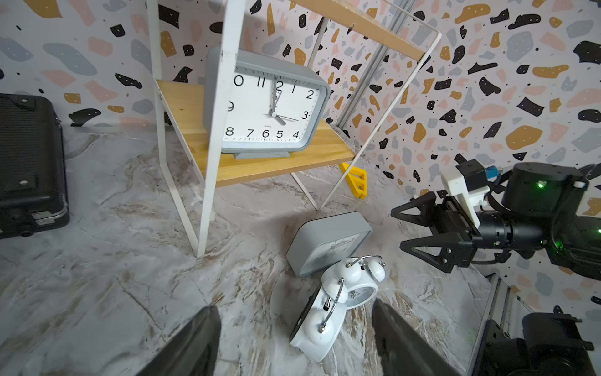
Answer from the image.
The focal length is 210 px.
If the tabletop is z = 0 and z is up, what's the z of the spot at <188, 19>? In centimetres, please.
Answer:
19.8cm
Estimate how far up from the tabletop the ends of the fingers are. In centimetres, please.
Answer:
24.1cm
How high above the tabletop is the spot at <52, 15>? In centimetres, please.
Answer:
15.9cm
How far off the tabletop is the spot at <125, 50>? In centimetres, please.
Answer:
13.0cm
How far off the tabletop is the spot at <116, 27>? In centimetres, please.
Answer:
16.3cm
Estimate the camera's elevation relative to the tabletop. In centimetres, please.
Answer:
33.6cm
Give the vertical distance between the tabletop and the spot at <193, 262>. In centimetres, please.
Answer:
0.0cm
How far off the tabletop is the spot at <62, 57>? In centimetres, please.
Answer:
10.4cm
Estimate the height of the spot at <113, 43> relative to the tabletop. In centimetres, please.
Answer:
13.7cm
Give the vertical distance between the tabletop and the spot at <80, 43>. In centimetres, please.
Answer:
12.9cm
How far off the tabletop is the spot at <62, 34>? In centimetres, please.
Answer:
13.8cm
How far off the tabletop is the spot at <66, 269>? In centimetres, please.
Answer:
0.0cm
